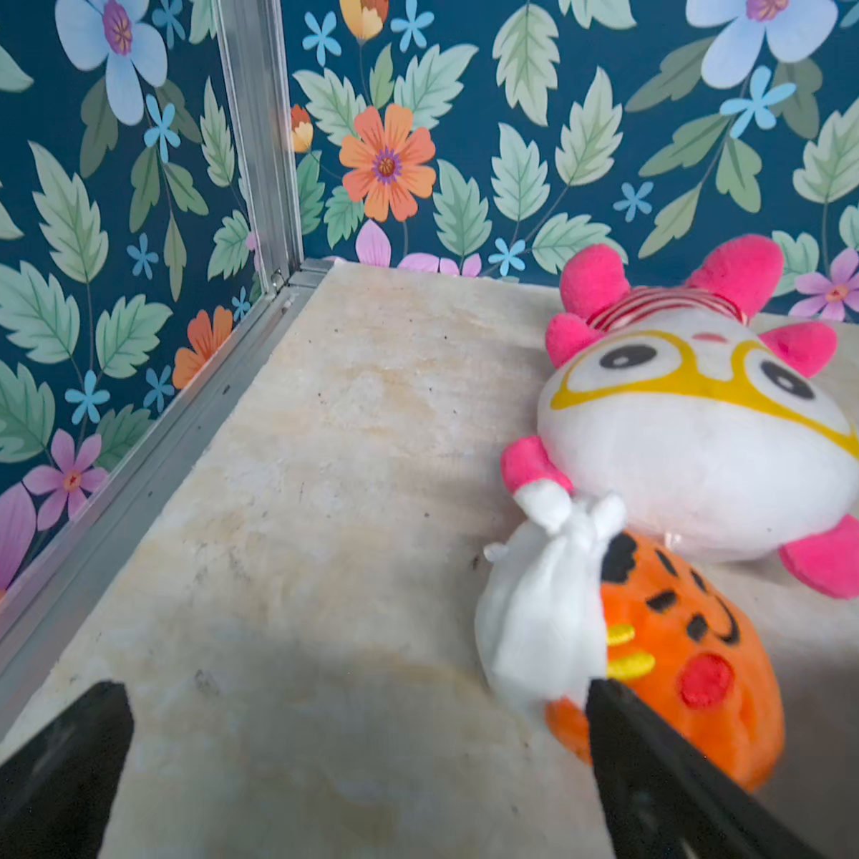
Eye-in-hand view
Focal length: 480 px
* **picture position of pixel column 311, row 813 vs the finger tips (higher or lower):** lower
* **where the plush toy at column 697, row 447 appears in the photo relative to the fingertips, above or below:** above
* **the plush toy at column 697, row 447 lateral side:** right
